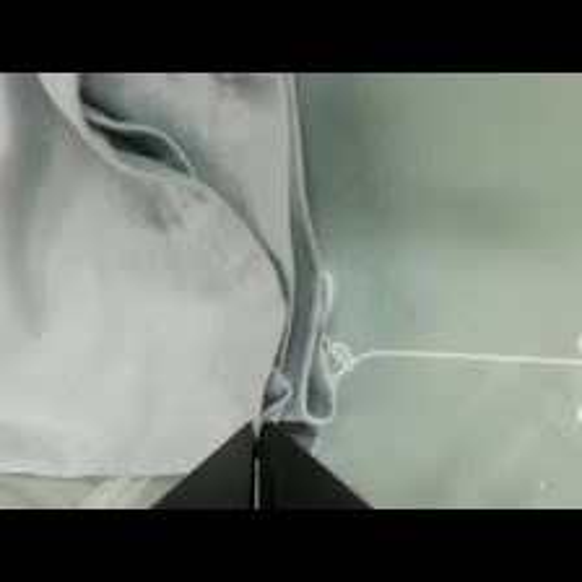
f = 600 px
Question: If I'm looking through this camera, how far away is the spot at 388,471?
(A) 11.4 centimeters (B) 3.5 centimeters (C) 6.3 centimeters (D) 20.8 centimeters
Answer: D

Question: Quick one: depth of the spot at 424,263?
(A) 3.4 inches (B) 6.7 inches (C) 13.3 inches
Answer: B

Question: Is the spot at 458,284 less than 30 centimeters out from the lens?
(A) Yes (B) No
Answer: A

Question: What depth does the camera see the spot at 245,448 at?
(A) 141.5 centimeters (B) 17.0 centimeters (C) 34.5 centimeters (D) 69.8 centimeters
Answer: B

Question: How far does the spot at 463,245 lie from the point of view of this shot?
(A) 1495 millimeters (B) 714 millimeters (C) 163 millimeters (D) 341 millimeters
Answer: C

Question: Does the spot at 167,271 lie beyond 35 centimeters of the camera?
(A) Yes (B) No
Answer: B

